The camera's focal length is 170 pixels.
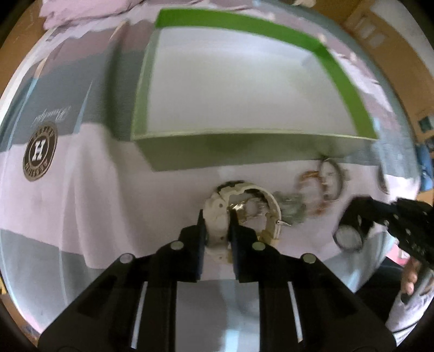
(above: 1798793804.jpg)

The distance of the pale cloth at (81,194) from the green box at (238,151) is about 13.7cm.
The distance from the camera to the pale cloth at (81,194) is 10.7cm.
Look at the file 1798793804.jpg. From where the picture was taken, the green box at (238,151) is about 12.4cm away.
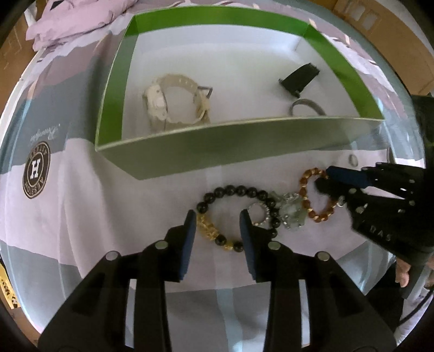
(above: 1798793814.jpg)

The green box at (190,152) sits 10.7cm from the camera.
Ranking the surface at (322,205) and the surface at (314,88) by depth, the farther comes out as the surface at (314,88).
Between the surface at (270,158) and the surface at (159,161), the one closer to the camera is the surface at (159,161).
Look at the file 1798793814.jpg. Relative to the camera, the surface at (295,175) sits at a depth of 15.7cm.
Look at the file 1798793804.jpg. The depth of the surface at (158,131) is 15.7cm.
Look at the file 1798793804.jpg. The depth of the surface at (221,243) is 10.7cm.
